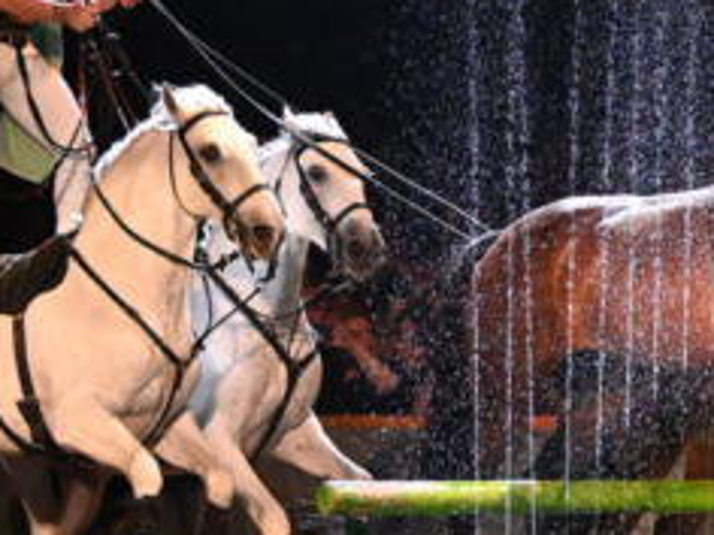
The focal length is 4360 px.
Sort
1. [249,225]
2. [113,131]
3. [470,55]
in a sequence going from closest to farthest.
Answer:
[249,225]
[113,131]
[470,55]

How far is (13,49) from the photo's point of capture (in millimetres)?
15495

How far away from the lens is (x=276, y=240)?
528 inches

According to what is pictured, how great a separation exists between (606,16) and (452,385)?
8031mm

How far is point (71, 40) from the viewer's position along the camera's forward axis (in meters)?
22.0

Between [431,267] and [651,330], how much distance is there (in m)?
8.70

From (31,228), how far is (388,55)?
7.38 feet

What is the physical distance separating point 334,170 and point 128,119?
1424mm

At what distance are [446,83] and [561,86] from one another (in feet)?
3.38

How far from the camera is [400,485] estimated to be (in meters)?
11.8

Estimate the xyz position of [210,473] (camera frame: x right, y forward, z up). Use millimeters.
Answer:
(-480, 14352, -673)

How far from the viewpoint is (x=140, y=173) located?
1418cm

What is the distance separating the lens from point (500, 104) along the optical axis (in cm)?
2307

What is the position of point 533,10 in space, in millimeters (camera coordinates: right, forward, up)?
(945, 23283, 1374)

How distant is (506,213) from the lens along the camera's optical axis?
23.7 meters

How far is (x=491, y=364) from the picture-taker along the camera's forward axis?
14548 mm

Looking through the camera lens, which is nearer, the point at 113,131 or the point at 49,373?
the point at 49,373

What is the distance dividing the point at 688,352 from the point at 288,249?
269 cm

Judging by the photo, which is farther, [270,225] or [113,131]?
[113,131]

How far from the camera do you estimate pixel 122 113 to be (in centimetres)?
1612

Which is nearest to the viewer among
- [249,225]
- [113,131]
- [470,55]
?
[249,225]

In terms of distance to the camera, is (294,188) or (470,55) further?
(470,55)

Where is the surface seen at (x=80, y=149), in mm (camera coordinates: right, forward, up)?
(-977, 15476, 417)
